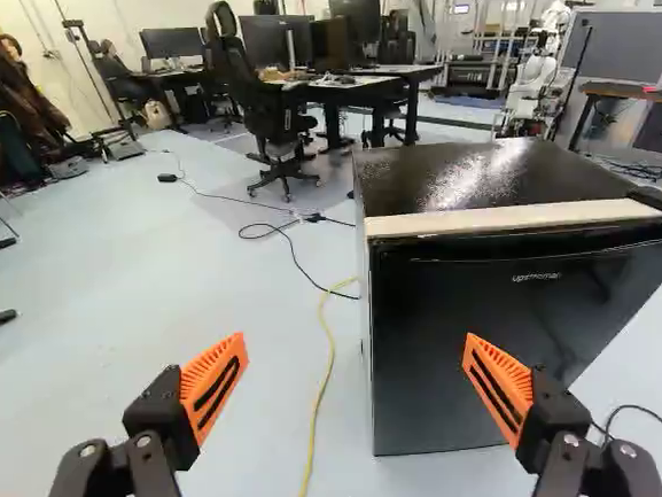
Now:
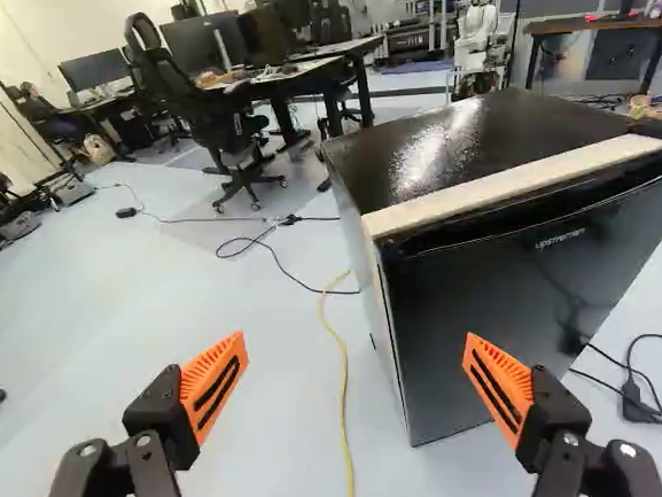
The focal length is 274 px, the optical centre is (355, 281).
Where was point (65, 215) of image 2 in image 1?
[112, 168]
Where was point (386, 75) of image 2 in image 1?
[439, 103]
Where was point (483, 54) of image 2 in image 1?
[535, 102]
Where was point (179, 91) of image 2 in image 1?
[242, 78]
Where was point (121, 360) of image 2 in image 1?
[127, 310]
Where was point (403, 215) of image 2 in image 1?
[402, 224]
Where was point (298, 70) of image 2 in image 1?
[355, 82]
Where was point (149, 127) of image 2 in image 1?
[208, 106]
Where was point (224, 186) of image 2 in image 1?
[261, 173]
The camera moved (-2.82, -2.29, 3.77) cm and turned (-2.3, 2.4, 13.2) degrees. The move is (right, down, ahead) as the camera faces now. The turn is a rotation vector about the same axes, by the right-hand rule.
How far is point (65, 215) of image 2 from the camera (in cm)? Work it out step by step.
Same point in image 1: (112, 168)
Lens distortion: too large to triangulate
Depth by eye ~ 308.8 cm
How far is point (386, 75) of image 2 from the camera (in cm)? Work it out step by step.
Same point in image 1: (439, 103)
Lens distortion: small
Corrected for the turn = (439, 103) rotated by (2.3, -2.4, -13.2) degrees = (384, 75)
Disparity in x = 384 - 386 = -2 px, too small to triangulate
Depth by eye ~ 548.4 cm
